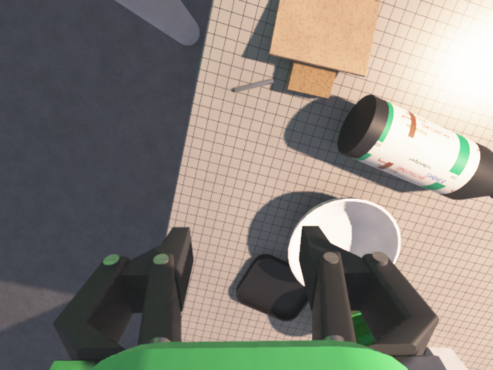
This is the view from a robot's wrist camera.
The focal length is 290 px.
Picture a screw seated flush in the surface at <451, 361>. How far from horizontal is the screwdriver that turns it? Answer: approx. 0°
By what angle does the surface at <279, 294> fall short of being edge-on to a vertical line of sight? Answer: approx. 90°
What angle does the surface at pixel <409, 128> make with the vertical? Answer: approx. 60°
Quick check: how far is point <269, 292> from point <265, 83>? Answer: approx. 30 cm
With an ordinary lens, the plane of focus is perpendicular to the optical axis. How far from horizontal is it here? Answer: approx. 20°
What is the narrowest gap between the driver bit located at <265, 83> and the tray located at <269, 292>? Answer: approx. 22 cm
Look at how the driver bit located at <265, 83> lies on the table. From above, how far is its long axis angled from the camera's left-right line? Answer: approx. 13°
